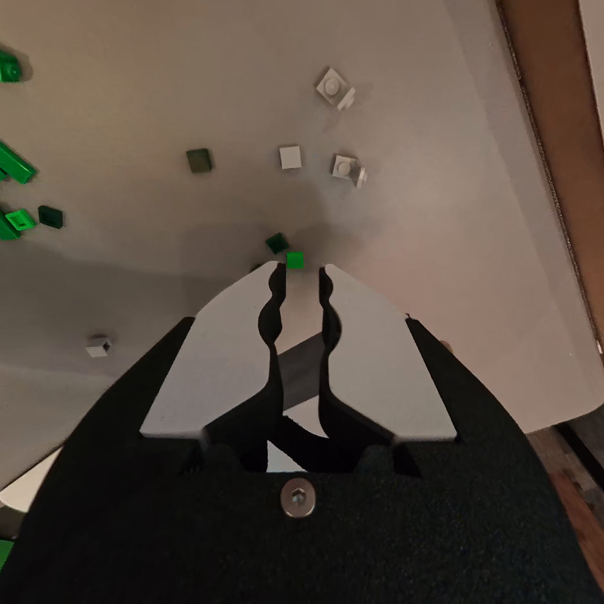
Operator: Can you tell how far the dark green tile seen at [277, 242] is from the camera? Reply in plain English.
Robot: 142 mm.
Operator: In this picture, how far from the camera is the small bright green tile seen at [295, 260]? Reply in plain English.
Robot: Depth: 146 mm.
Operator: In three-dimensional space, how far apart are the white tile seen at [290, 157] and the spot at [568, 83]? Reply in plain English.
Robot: Around 91 mm.
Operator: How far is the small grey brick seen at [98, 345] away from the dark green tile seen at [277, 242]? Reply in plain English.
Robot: Somewhere around 122 mm.
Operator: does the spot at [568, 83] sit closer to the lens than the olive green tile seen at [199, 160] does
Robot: yes
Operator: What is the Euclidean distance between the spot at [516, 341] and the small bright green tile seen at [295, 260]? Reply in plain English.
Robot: 146 mm or so.
